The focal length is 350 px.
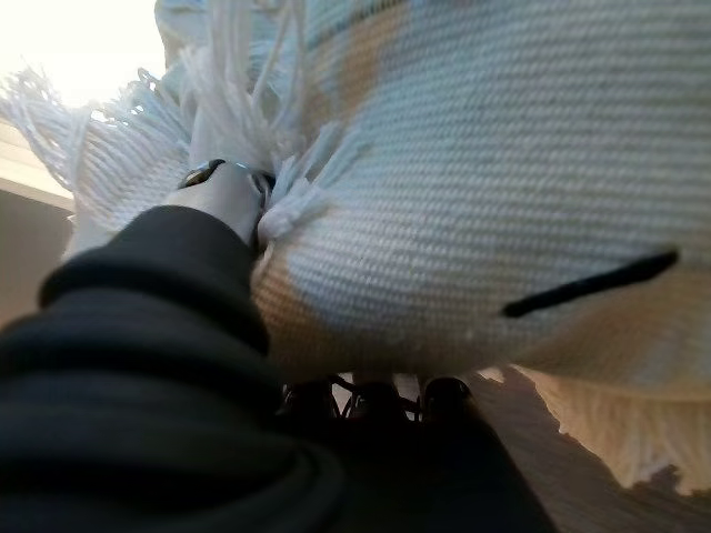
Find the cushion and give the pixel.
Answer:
[499, 168]

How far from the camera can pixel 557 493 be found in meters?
0.362
